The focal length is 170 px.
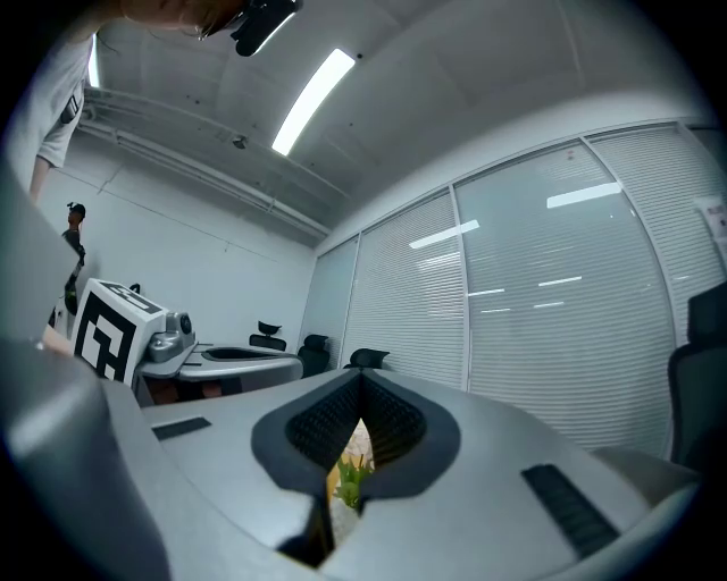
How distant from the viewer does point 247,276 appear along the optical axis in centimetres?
213.7

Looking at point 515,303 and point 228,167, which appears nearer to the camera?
point 515,303

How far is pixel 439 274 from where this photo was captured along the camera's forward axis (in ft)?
3.488

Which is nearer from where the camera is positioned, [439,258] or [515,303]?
[515,303]

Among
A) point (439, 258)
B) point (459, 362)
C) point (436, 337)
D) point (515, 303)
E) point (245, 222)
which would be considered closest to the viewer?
point (515, 303)

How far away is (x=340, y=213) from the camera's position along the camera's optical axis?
2638 millimetres

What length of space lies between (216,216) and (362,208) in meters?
2.154

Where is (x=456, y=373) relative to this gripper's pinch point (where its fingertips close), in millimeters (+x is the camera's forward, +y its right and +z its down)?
(680, 481, 407)

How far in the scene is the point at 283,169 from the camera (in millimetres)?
2084

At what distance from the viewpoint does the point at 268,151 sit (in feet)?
6.057

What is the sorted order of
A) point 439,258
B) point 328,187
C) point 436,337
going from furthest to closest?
point 328,187 → point 439,258 → point 436,337

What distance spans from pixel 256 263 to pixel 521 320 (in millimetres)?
2886

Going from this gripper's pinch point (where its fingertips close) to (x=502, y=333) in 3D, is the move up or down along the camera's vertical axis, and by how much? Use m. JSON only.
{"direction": "down", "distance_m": 0.171}

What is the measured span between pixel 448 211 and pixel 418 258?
419mm

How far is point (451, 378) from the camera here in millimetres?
795

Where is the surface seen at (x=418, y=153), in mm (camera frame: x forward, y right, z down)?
(1613, 595, -1510)

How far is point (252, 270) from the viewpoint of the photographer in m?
2.203

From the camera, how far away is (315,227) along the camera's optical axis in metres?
2.533

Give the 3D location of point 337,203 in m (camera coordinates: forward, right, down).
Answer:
(2.802, -0.490, -1.453)

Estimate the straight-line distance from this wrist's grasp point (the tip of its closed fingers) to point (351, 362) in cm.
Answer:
116.1

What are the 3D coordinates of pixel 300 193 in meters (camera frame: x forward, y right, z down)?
(2.621, -1.121, -1.599)

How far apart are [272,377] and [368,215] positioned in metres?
2.066

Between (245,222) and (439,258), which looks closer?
(439,258)

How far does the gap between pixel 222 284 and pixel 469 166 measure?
3.011 meters

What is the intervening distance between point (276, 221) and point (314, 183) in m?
0.882

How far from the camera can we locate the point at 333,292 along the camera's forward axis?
1.967 m

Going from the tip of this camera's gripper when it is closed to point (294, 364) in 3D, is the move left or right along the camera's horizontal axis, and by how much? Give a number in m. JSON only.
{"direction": "left", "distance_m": 0.055}
